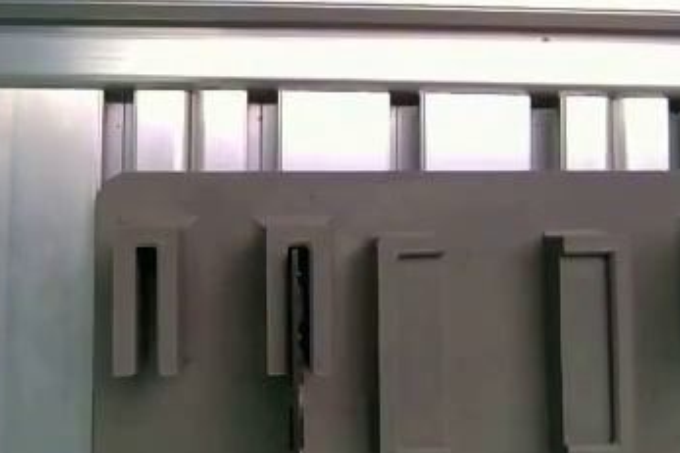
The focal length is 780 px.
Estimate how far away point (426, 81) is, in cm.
21.7
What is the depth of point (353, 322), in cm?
20.4
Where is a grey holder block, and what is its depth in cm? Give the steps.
Position in the image: (586, 263)
Endpoints: (546, 349), (631, 348)
Span in pixels = √((631 - 546)² + (349 - 348)²) = 85 px
Real span ≈ 2.0 cm
Depth = focal length · real span / span in pixels = 780 · 2.0 / 85 = 18.4 cm
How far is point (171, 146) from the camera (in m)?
0.213
